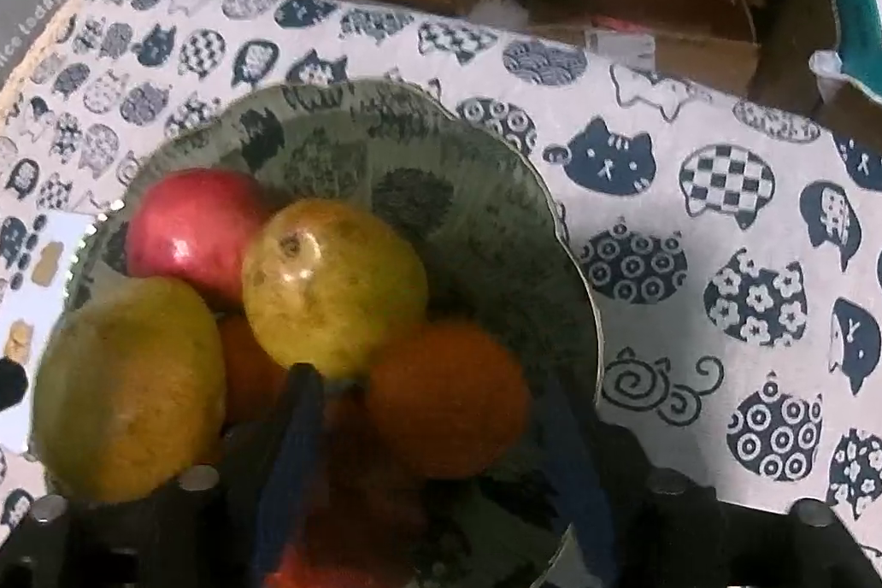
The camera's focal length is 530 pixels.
If the robot finishes with the yellow-green fruit at <132, 372> and moves on to the orange at <449, 402>, is its sideways motion in the image to the left or right?
right
If the yellow-green fruit at <132, 372> drifted to the left in the image, would it gain clearance from the orange at <449, 402>?
yes
